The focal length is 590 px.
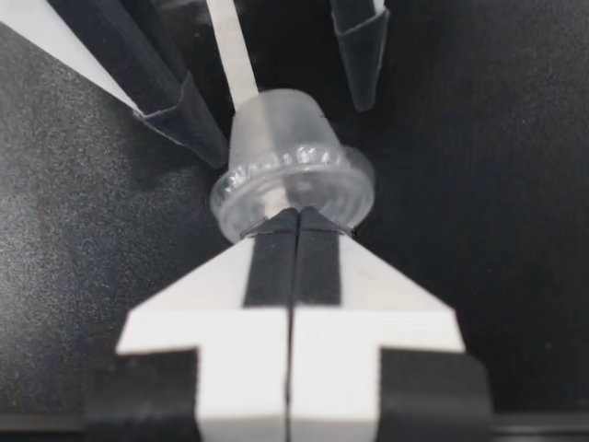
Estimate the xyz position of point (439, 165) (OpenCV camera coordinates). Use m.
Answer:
(0.047, -0.020, 0.185)

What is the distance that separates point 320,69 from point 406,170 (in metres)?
0.045

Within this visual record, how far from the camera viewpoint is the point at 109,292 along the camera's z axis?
0.668ft

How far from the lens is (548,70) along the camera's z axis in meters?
0.182

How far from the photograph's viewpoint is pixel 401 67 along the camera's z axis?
0.191 meters

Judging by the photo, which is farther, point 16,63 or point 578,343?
point 16,63

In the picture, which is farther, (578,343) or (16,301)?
(16,301)

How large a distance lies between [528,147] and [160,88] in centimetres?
11.3

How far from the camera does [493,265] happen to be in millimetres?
178

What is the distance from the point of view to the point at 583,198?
175mm

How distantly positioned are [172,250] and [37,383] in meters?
0.068

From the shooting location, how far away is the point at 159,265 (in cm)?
20.1

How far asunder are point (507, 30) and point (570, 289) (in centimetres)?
8.3

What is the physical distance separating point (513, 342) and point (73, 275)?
148 mm

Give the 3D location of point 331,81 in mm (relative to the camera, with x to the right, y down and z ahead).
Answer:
(13, -49, 195)

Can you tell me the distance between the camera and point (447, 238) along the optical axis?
181 mm

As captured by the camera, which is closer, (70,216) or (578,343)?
(578,343)

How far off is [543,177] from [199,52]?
4.80 inches

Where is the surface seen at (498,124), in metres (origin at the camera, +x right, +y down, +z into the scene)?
(0.064, -0.033, 0.183)

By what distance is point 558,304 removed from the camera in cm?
17.3

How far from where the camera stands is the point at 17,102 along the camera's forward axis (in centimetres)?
22.1
